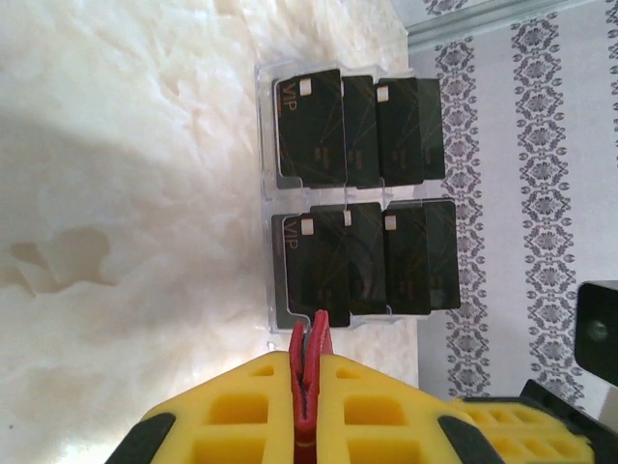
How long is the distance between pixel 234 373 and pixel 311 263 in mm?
201

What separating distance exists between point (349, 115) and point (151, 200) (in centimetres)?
16.2

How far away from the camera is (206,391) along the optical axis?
7.1 centimetres

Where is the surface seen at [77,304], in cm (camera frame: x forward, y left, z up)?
(16.0, 9.5, -3.0)

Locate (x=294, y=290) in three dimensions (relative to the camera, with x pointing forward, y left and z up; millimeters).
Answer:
(278, 6, -40)

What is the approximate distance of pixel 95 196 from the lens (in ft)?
0.56

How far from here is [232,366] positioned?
24.3 centimetres

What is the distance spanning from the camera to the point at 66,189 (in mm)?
158

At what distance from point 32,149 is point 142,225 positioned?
5.7cm

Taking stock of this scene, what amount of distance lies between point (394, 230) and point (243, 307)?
133 mm

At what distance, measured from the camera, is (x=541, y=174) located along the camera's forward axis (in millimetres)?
627

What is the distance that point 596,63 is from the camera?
60.3cm

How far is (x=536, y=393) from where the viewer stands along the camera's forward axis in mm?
188

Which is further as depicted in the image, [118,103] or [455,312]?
[455,312]

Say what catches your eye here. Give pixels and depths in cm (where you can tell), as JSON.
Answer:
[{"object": "card holder", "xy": [320, 266], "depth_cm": 27.8}, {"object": "clear stand", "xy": [271, 290]}]

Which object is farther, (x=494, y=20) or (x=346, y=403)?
(x=494, y=20)

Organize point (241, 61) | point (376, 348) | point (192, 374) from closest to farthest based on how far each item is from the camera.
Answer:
point (192, 374), point (241, 61), point (376, 348)

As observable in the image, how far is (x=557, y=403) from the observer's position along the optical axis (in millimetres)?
177
